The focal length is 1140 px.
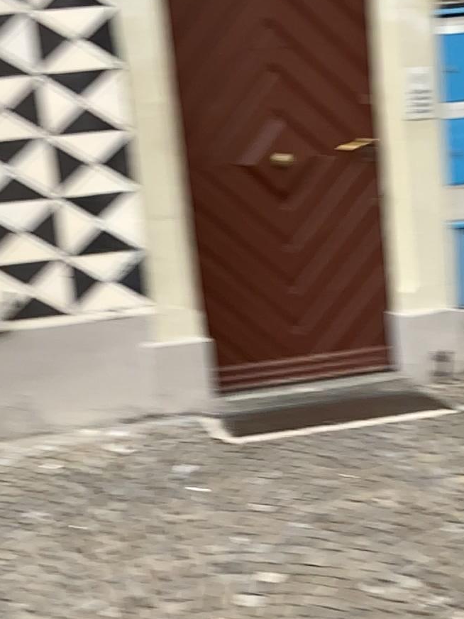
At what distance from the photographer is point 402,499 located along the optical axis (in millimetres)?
4092

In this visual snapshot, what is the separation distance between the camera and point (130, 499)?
14.6ft

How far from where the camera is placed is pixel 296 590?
3.44 m

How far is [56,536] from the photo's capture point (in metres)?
4.17

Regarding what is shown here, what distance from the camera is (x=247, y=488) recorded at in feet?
14.4

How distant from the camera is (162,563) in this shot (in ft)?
12.4
